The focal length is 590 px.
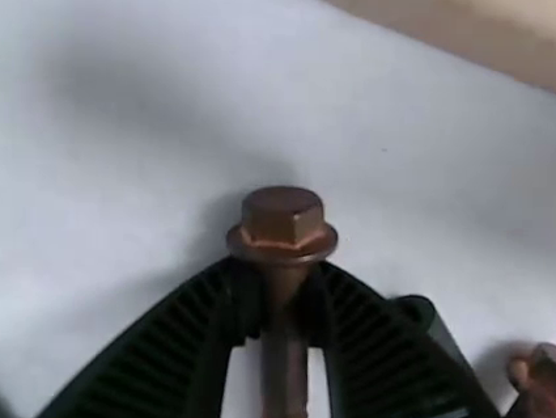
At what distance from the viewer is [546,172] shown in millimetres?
125

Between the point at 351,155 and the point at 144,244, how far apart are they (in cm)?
4.6

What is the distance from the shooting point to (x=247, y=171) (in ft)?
0.395

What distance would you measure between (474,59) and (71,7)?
7.7 cm

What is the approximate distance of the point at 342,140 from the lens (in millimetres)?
120

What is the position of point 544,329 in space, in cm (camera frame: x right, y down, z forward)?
(6.1, 2.8, 13.5)

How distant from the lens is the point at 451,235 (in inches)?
5.01

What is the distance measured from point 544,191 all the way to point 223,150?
7.0 cm

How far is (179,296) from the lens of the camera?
11.1 centimetres

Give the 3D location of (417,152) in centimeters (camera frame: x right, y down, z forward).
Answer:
(2.9, -1.2, 12.2)

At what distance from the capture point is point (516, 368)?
0.413ft

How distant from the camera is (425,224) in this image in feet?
0.414

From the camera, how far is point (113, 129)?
116 mm
